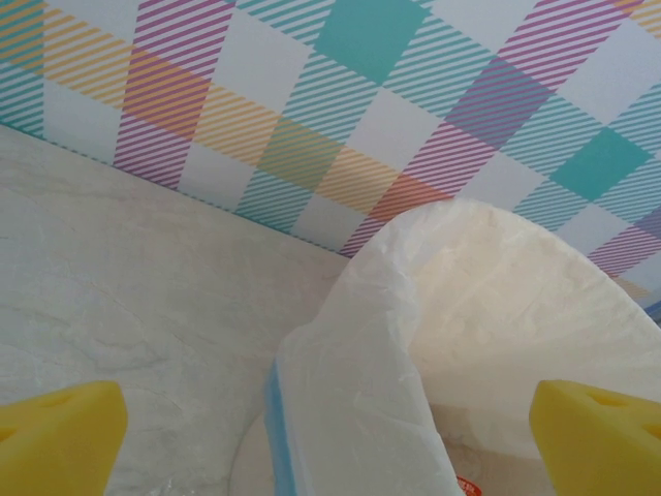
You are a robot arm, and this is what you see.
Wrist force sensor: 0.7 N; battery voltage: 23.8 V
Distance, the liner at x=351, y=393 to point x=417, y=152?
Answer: roughly 421 mm
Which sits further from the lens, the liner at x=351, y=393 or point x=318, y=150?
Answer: point x=318, y=150
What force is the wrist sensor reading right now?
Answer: 0.7 N
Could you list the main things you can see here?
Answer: Lined bin, plaid covering, pale marbled surface, yellow gripper fingers
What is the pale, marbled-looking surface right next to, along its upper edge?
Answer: A colorful checked covering
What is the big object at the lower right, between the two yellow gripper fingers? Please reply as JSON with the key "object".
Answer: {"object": "bin with a white plastic liner"}
